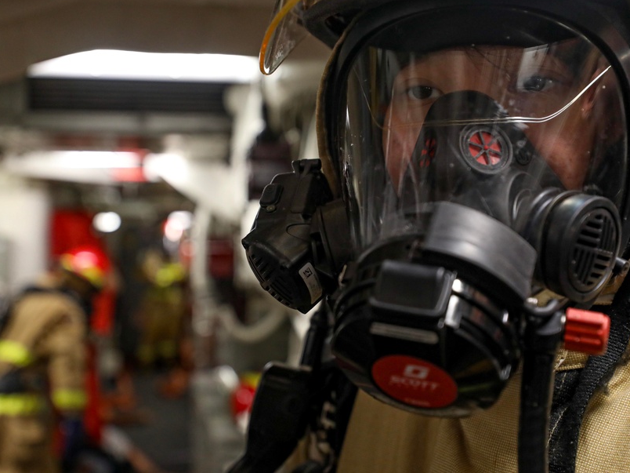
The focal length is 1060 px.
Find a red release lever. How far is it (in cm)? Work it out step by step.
Pixel: (586, 331)
Edge pixels: (566, 314), (606, 349)
Size in the image = √((606 - 566)² + (349 - 314)²) = 53 px
Real size ≈ 3.1 cm
Distance from the camera = focal length × real size / size in the image = 1060 × 3.1 / 53 = 62.0 cm
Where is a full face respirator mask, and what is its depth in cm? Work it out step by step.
Pixel: (462, 199)
Edge pixels: (353, 381), (584, 5)
Size in the image = √((584 - 353)² + (381 - 5)²) = 441 px
Real size ≈ 28.4 cm
Distance from the camera = focal length × real size / size in the image = 1060 × 28.4 / 441 = 68.3 cm
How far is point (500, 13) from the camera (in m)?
0.688
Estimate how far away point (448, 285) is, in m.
0.592
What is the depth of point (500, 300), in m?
0.608
